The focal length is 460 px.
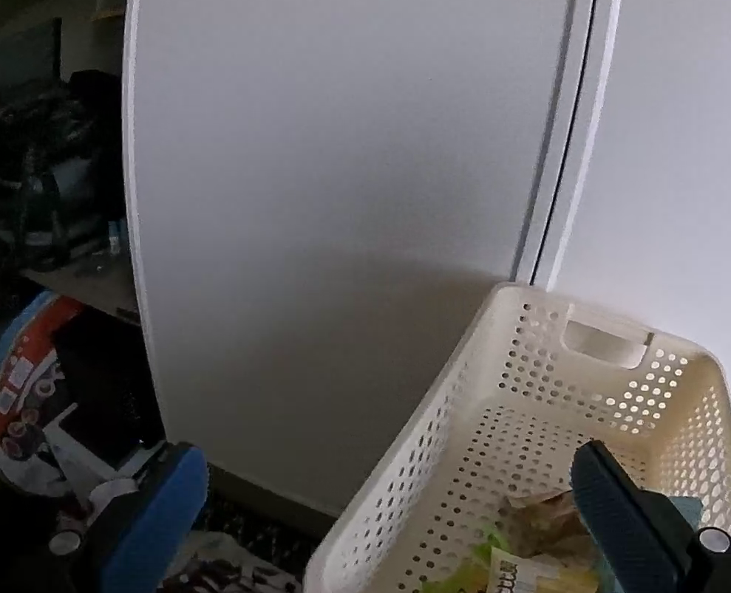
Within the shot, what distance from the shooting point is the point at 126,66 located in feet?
1.346

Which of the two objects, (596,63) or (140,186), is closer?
(596,63)

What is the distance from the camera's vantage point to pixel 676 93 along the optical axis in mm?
256

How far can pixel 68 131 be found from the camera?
661 mm

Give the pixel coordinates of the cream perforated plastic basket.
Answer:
(466, 395)

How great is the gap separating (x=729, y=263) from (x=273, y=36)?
43.3 centimetres

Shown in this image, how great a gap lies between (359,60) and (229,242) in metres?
0.228

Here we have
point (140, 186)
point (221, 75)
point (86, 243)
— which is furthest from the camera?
point (86, 243)

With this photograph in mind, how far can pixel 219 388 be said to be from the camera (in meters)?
0.571

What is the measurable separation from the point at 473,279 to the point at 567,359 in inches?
4.14

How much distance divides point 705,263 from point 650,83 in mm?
152

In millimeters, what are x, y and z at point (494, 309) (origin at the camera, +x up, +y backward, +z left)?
(-10, -336, -98)

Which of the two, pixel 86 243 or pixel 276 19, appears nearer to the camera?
pixel 276 19

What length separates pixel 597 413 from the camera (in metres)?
0.350

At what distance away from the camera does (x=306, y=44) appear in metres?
0.343

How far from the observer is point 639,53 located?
0.255m

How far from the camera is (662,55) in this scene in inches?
9.75

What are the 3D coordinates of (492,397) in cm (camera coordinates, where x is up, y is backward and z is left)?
(-8.8, -38.2, -11.1)
